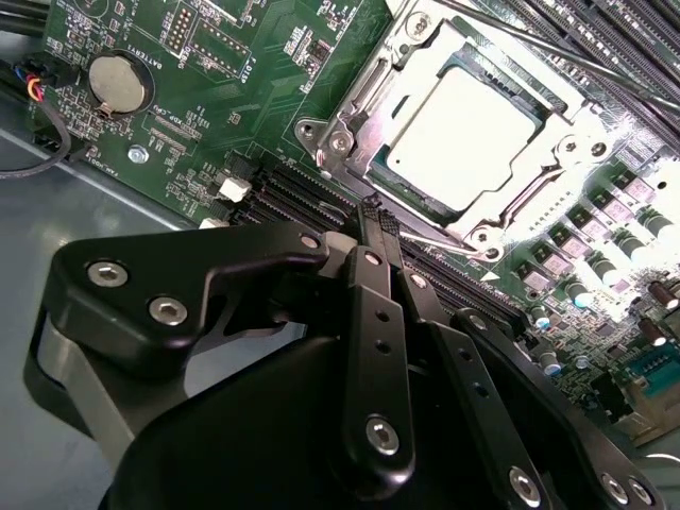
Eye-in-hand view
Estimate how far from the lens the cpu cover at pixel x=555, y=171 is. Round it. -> 16 centimeters.
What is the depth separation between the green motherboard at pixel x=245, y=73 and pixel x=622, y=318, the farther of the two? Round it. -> 5 centimeters.
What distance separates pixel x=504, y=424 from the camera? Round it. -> 8 centimeters.
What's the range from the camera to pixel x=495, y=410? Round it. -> 8 centimeters.
